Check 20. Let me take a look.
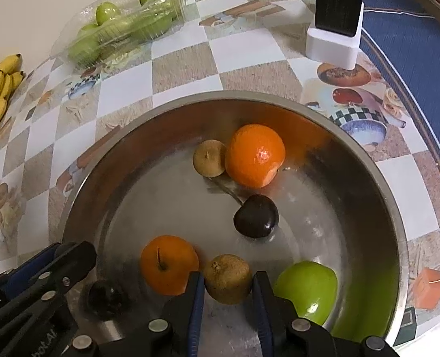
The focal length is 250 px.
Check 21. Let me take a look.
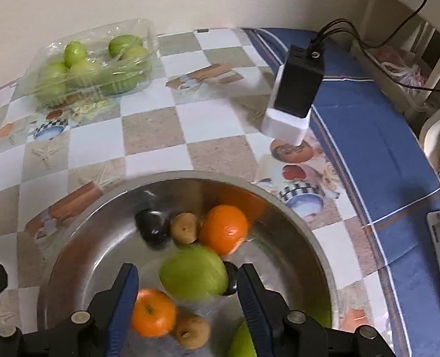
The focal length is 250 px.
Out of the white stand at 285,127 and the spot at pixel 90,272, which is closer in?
The spot at pixel 90,272
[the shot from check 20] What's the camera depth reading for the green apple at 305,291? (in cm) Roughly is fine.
11 centimetres
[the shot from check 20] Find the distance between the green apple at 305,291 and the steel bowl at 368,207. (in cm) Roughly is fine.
7 centimetres
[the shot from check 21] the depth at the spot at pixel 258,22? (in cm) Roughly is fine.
42 centimetres
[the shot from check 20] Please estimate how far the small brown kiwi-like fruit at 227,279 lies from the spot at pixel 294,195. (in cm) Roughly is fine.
8 centimetres
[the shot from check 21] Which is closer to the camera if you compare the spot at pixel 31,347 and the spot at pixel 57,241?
The spot at pixel 31,347
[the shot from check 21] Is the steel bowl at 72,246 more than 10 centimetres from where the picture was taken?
Yes
